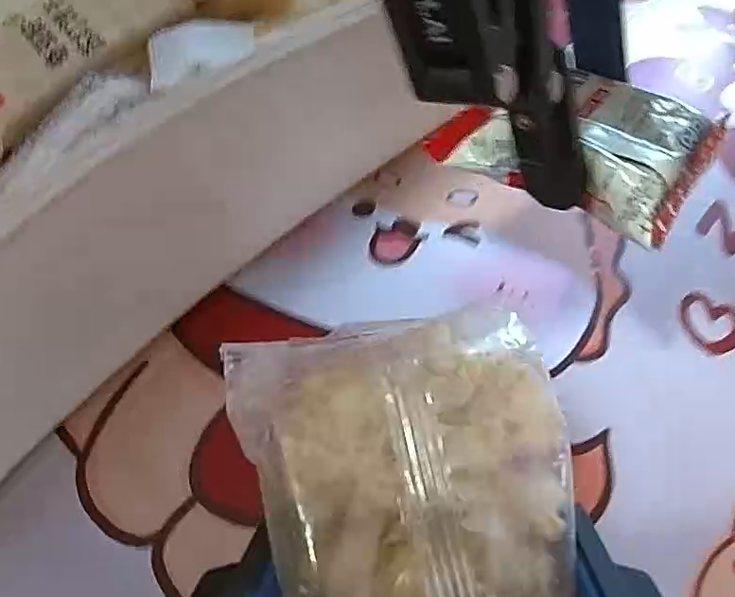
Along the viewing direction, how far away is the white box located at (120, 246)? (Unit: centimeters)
Around 15.2 centimeters.
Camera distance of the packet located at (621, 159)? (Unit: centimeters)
I'd estimate 15.6 centimeters.
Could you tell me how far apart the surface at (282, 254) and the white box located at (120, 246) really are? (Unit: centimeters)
About 7.5 centimeters apart.
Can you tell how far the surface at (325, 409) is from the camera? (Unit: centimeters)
I'd say 10.8 centimeters.
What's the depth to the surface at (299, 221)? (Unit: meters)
Around 0.219 meters.
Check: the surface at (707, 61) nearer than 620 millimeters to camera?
Yes
